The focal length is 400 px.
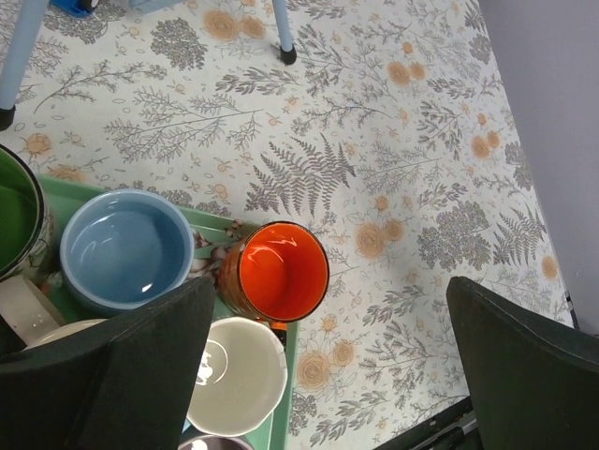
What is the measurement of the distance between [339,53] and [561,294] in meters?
0.536

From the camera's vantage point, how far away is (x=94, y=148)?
0.402 metres

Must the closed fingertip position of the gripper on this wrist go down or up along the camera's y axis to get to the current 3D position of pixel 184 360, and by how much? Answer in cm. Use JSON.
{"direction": "down", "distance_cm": 2.0}

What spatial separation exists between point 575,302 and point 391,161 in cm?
48.2

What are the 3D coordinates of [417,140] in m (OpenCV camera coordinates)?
(0.174, -0.124, 0.578)

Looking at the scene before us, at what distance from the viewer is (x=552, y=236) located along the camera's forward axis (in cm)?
69.8

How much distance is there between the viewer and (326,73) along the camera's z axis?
21.05 inches

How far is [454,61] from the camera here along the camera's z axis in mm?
649

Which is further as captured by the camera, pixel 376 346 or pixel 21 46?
pixel 376 346

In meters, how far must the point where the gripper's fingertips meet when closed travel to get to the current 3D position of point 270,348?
0.186

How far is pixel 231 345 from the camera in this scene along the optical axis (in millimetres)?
313

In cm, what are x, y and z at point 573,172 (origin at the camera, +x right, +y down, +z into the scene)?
(48.8, -9.3, 67.0)

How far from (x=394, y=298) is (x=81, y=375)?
463 millimetres

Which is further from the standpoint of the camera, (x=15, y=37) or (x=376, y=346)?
(x=376, y=346)

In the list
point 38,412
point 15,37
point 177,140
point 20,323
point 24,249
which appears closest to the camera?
point 38,412

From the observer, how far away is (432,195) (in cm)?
56.8

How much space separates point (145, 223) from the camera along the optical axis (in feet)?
1.271

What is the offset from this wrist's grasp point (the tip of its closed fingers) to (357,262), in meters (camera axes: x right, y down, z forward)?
(0.059, 0.026, 0.344)

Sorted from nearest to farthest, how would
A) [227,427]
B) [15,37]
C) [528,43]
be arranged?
1. [227,427]
2. [15,37]
3. [528,43]

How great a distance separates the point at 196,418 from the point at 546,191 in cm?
71.1

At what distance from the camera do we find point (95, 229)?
337mm

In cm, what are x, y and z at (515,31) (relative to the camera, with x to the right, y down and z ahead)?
(40.5, -36.4, 71.9)

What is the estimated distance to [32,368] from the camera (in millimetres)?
67

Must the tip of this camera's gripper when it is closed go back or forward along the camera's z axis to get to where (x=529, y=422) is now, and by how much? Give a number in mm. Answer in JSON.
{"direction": "back", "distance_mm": 66}

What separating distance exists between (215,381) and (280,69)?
1.216 ft

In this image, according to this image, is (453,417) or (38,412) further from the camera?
(453,417)

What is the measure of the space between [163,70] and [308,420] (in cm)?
40.4
